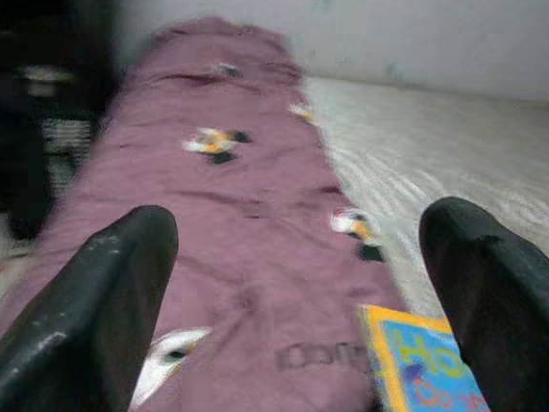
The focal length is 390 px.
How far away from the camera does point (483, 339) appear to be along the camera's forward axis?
0.075 meters

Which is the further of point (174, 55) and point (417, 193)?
point (174, 55)

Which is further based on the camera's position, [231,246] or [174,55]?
[174,55]

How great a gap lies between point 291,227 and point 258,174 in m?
0.159

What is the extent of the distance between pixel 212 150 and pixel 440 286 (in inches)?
25.94

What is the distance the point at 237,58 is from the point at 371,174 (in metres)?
0.592

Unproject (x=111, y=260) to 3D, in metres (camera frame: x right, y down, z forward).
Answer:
(-0.029, 0.010, 0.069)

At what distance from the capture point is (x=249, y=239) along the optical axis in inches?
20.49

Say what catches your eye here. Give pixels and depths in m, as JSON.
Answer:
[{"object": "book", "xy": [433, 380], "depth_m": 0.358}]

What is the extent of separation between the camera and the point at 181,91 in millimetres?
933

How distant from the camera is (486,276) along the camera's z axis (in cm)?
7.2

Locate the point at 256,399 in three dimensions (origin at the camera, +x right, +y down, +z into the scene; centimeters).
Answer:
(-1.4, 14.8, 29.9)

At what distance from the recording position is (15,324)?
59 mm

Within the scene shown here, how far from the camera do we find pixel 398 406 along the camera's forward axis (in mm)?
322

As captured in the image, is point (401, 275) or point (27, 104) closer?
point (401, 275)

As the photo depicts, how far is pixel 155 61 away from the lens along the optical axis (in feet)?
3.385

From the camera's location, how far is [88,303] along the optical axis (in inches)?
2.38
